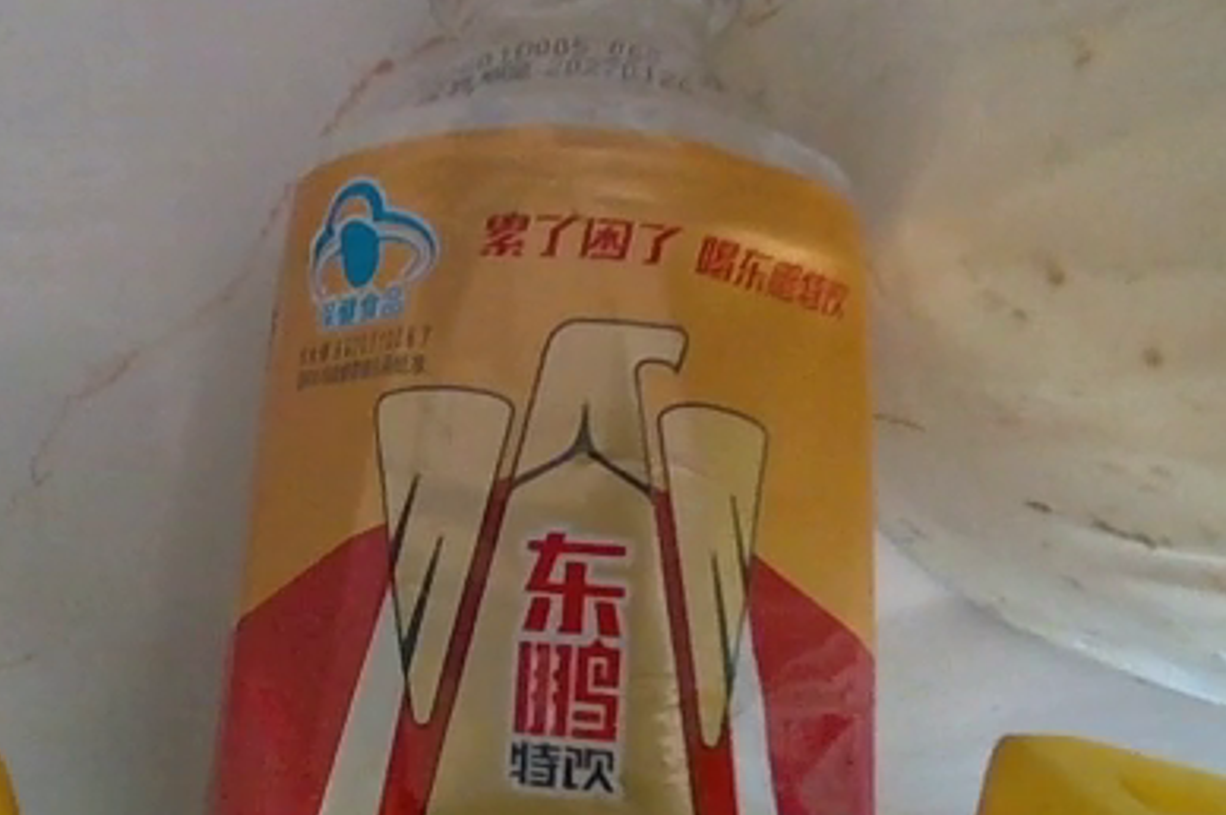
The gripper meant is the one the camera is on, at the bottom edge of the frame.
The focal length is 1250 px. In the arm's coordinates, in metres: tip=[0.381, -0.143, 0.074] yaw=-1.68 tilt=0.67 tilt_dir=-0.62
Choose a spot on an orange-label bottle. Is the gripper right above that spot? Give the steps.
Orange-label bottle: pixel (554, 627)
Going straight down, the gripper lands at: (496, 804)
Gap right in the picture ≈ 0.005 m
Gap up in the picture ≈ 0.014 m
Picture right, in the arm's axes = (cos(yaw), sin(yaw)) = (cos(-1.68), sin(-1.68)) = (-0.109, -0.994)
Picture up, in the arm's axes = (-sin(yaw), cos(yaw)) = (0.994, -0.109)
Move = gap right · picture right + gap up · picture up = 0.005 · (-0.109, -0.994) + 0.014 · (0.994, -0.109) = (0.013, -0.006) m
Goal = tip + move = (0.381, -0.143) + (0.013, -0.006) = (0.394, -0.149) m
Distance to move = √(0.013² + (-0.006)²) = 0.014 m
Lined up (within 0.02 m)? 0.014 < 0.02, so yes
